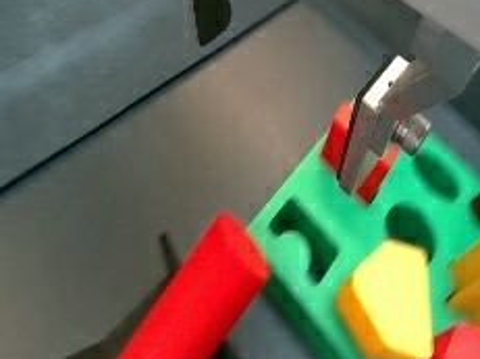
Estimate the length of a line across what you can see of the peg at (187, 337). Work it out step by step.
Actual span ≈ 5.0 cm
Opposite edges: (150, 311), (213, 355)
Span in the image = √((213 − 150)² + (355 − 311)²) = 77 px
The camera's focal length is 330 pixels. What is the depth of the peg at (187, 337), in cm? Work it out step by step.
Depth = focal length × actual span ÷ span in the image = 330 × 5.0 ÷ 77 = 21.4 cm
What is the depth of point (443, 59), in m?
0.095
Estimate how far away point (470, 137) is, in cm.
46.3
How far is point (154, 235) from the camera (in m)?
0.344
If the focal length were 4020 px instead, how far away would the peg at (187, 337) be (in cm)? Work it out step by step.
Depth = focal length × actual span ÷ span in the image = 4020 × 5.0 ÷ 77 = 261.0 cm
